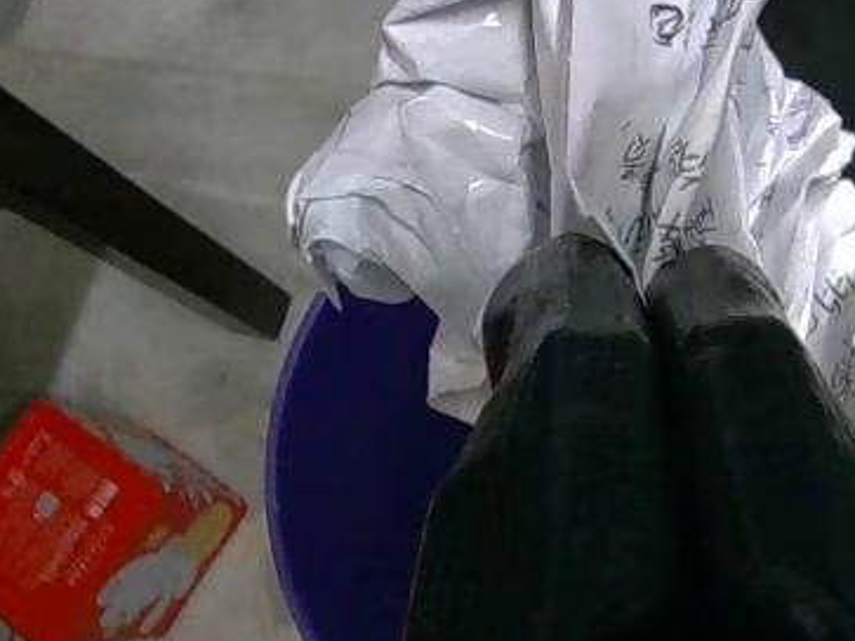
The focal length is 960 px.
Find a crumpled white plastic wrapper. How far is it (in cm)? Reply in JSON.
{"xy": [597, 133], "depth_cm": 11.7}
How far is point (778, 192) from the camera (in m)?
0.133
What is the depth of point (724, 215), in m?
0.116
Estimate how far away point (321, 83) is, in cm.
79.1
